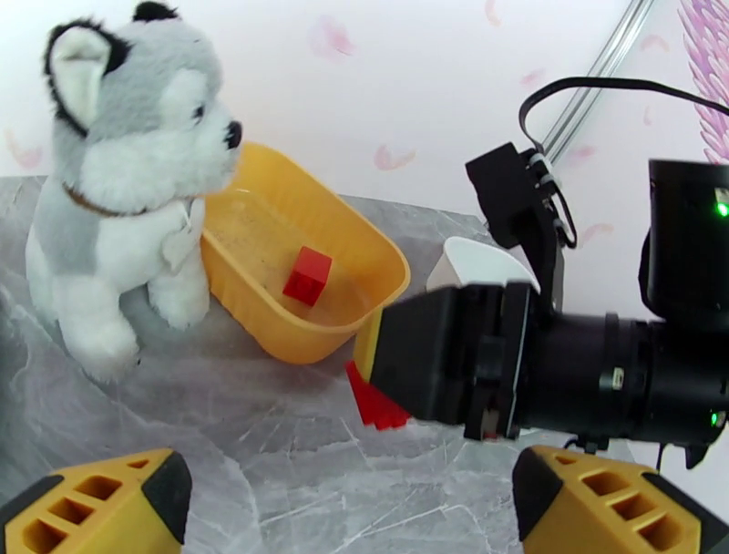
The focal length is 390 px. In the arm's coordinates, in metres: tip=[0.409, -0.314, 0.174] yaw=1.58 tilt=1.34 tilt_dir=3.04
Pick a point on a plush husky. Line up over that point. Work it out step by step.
Plush husky: pixel (145, 137)
Where the gripper would land: (243, 540)
Offset right in the image ≈ -0.108 m
Offset up in the image ≈ 0.117 m
Image right, in the arm's axes = (cos(yaw), sin(yaw)) = (cos(1.58), sin(1.58)) = (-0.009, 1.000)
Image up, in the arm's axes = (-sin(yaw), cos(yaw)) = (-1.000, -0.009)
Move = offset right × image right + offset up × image up = -0.108 × (-0.009, 1.000) + 0.117 × (-1.000, -0.009) = (-0.116, -0.109) m
Goal = tip + move = (0.409, -0.314) + (-0.116, -0.109) = (0.293, -0.423) m
Length of the move = √((-0.116)² + (-0.109)²) = 0.159 m
Lined up before the move (within 0.02 m)? 0.159 ≥ 0.02, so no
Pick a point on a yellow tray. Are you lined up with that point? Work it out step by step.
Yellow tray: pixel (274, 210)
Where the gripper would land: (243, 540)
Offset right in the image ≈ -0.027 m (as if seen from straight overhead; perspective puts the point's pixel right of the landing spot)
Offset up in the image ≈ 0.338 m
Image right, in the arm's axes = (cos(yaw), sin(yaw)) = (cos(1.58), sin(1.58)) = (-0.009, 1.000)
Image up, in the arm's axes = (-sin(yaw), cos(yaw)) = (-1.000, -0.009)
Move = offset right × image right + offset up × image up = -0.027 × (-0.009, 1.000) + 0.338 × (-1.000, -0.009) = (-0.338, -0.030) m
Goal = tip + move = (0.409, -0.314) + (-0.338, -0.030) = (0.071, -0.344) m
Length of the move = √((-0.338)² + (-0.030)²) = 0.339 m
Lined up (within 0.02 m)? 0.339 ≥ 0.02, so no
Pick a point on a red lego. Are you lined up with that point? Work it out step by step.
Red lego: pixel (310, 273)
Where the gripper would land: (243, 540)
Offset right in the image ≈ 0.018 m
Offset up in the image ≈ 0.223 m
Image right, in the arm's axes = (cos(yaw), sin(yaw)) = (cos(1.58), sin(1.58)) = (-0.009, 1.000)
Image up, in the arm's axes = (-sin(yaw), cos(yaw)) = (-1.000, -0.009)
Move = offset right × image right + offset up × image up = 0.018 × (-0.009, 1.000) + 0.223 × (-1.000, -0.009) = (-0.223, 0.016) m
Goal = tip + move = (0.409, -0.314) + (-0.223, 0.016) = (0.186, -0.298) m
Length of the move = √((-0.223)² + 0.016²) = 0.224 m
Lined up (within 0.02 m)? 0.224 ≥ 0.02, so no
